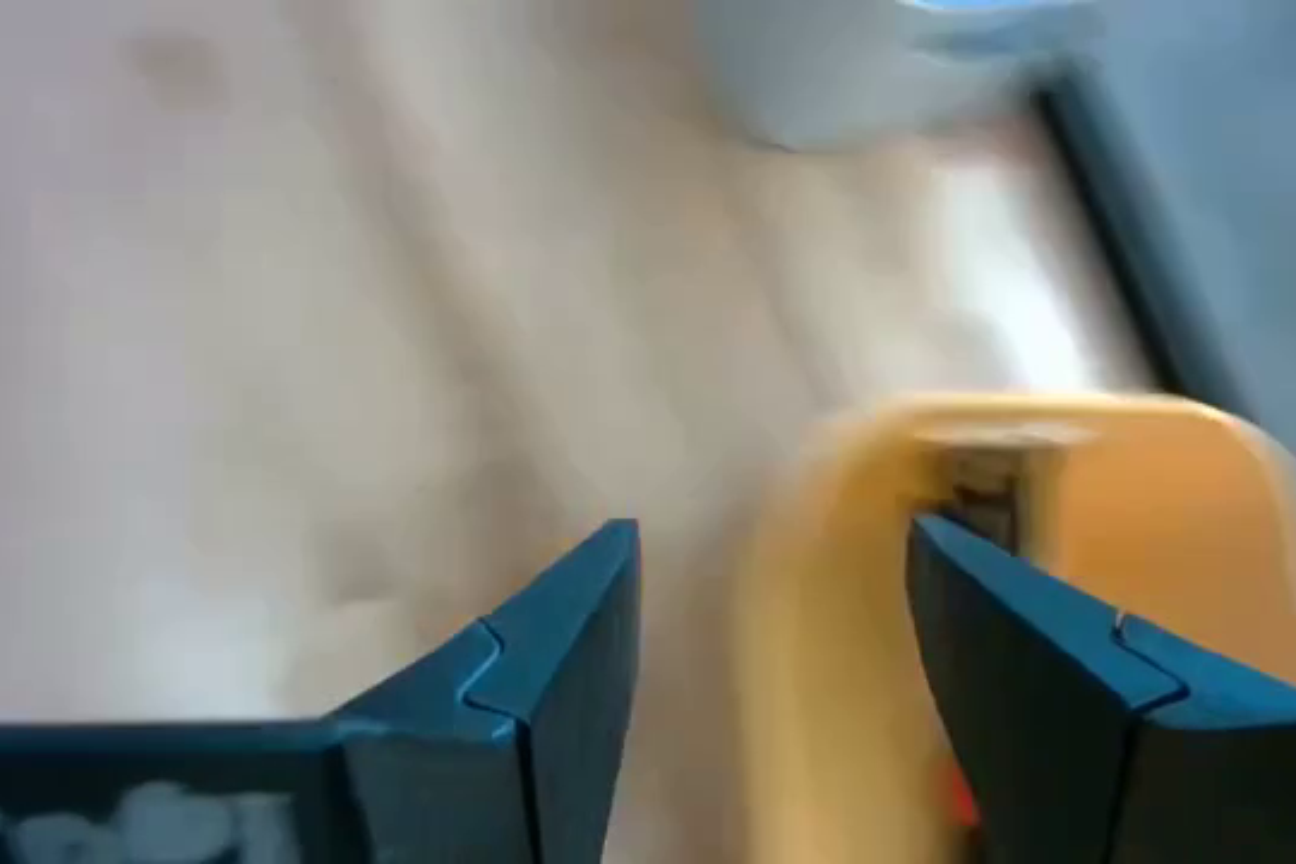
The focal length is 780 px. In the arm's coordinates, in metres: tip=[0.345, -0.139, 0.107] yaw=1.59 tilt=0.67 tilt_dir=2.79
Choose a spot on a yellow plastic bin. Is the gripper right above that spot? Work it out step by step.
Yellow plastic bin: pixel (1167, 502)
Where the gripper would land: (639, 594)
Offset right in the image ≈ 0.140 m
Offset up in the image ≈ 0.026 m
Image right, in the arm's axes = (cos(yaw), sin(yaw)) = (cos(1.59), sin(1.59)) = (-0.019, 1.000)
Image up, in the arm's axes = (-sin(yaw), cos(yaw)) = (-1.000, -0.019)
Move = offset right · image right + offset up · image up = 0.140 · (-0.019, 1.000) + 0.026 · (-1.000, -0.019) = (-0.029, 0.140) m
Goal = tip + move = (0.345, -0.139) + (-0.029, 0.140) = (0.316, 0.001) m
Distance to move = √((-0.029)² + 0.140²) = 0.143 m
Lined up (within 0.02 m)? 0.143 ≥ 0.02, so no
